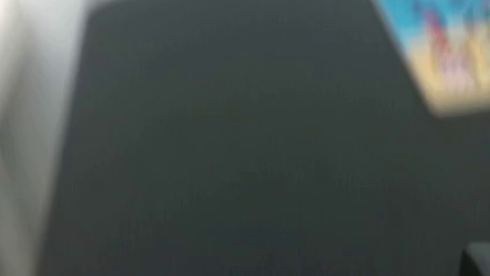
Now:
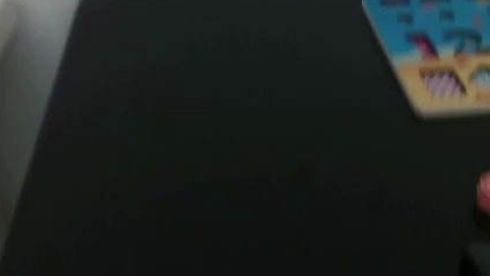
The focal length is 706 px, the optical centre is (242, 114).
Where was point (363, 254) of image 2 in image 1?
[385, 251]
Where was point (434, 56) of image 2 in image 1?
[443, 27]
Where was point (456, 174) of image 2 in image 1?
[473, 155]
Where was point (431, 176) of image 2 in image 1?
[447, 160]
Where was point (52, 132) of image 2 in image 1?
[66, 153]
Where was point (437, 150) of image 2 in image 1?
[451, 132]
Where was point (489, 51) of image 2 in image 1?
out of view
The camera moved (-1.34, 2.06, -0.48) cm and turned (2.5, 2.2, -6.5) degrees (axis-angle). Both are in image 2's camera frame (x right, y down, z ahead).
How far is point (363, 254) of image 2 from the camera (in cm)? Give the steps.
Match in image 1: (385, 251)
Lens distortion: small
Corrected for the turn = (385, 251) rotated by (-2.5, -2.2, 6.5) degrees = (340, 296)
Disparity in y = 296 - 254 = 42 px
Pixels from centre = 296 - 114 = 182 px
Depth = (focal length * move down - pixels from centre * move ahead) / disparity = (706 * 2.06 - 182 * (-0.48)) / 42 = (1454.36 - (-87.36)) / 42 = 1541.72 / 42 = 36.7 cm
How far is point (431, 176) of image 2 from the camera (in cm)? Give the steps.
Match in image 1: (447, 160)
Lens distortion: small
Corrected for the turn = (447, 160) rotated by (-2.5, -2.2, 6.5) degrees = (411, 212)
Disparity in y = 212 - 176 = 36 px
Pixels from centre = 212 - 114 = 98 px
Depth = (focal length * move down - pixels from centre * move ahead) / disparity = (706 * 2.06 - 98 * (-0.48)) / 36 = (1454.36 - (-47.04)) / 36 = 1501.4 / 36 = 41.7 cm
